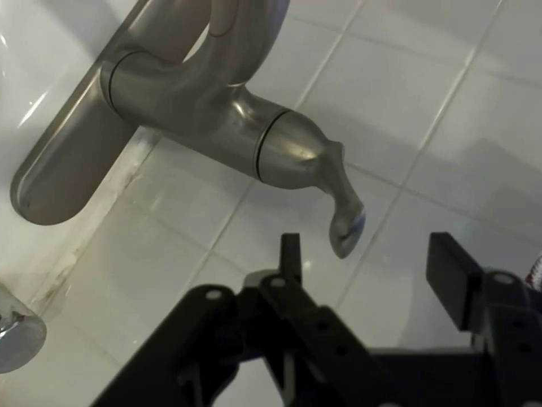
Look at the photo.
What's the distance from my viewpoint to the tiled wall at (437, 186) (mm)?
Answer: 293
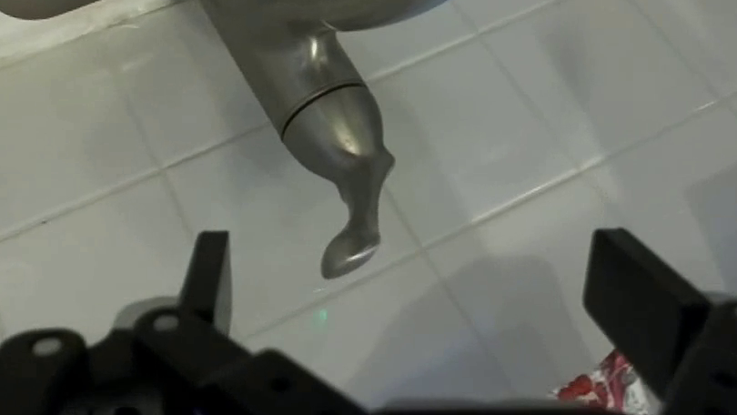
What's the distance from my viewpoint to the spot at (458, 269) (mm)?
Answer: 379
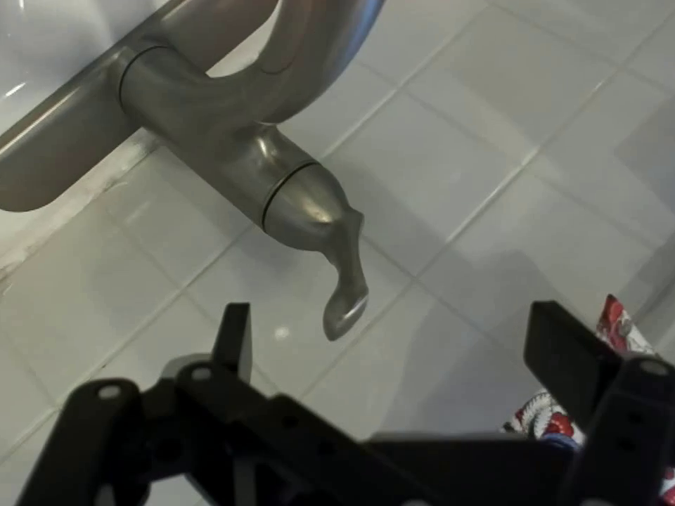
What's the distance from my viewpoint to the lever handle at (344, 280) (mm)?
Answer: 275
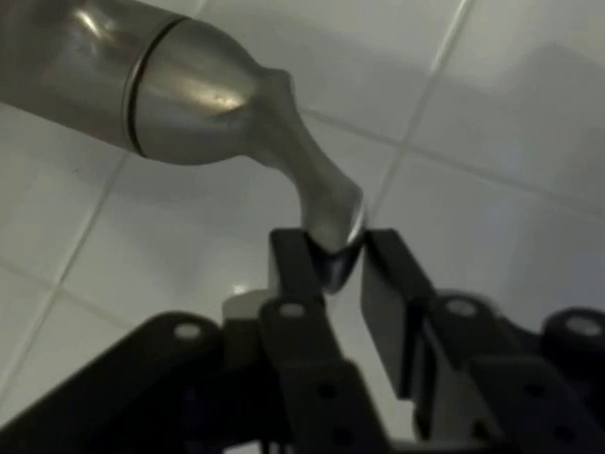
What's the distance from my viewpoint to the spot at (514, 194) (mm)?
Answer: 285
